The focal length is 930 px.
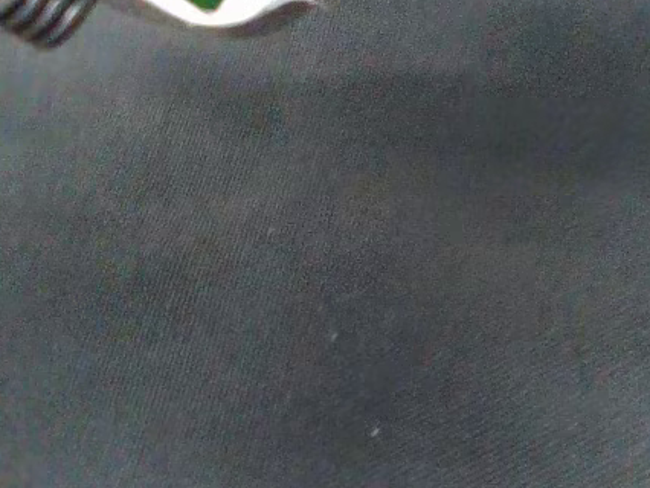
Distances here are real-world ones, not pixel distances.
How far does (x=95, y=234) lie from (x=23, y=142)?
0.024 meters

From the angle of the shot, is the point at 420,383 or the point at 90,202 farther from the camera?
the point at 90,202

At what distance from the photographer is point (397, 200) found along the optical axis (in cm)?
14.3

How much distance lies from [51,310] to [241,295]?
2.8 centimetres

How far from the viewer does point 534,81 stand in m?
0.152

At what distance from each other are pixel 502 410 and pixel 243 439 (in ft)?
0.114

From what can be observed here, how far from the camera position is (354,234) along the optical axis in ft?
0.461

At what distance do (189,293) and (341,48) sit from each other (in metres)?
0.053

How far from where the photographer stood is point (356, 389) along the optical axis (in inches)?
4.97

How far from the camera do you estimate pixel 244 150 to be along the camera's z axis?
0.153 metres

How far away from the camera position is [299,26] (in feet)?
0.546

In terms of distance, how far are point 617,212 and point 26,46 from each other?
4.23 inches

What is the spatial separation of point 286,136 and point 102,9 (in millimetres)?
48

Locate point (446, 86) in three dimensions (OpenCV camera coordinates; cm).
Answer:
(2.0, -2.6, 15.4)

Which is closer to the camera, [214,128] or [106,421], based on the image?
[106,421]

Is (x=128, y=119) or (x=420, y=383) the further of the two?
(x=128, y=119)

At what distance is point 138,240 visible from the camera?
14.5 centimetres

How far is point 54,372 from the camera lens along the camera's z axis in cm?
13.4

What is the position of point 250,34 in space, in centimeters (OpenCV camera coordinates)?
(-1.3, -3.7, 16.7)

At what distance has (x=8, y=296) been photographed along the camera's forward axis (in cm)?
14.3

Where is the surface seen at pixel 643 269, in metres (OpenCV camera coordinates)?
(0.045, 0.004, 0.130)
